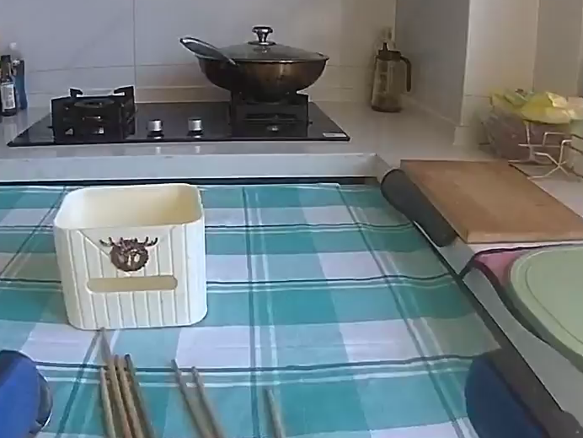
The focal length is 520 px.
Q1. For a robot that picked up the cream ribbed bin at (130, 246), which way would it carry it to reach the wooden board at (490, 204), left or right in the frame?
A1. right

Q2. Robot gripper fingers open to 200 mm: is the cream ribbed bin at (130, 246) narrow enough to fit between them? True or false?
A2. true

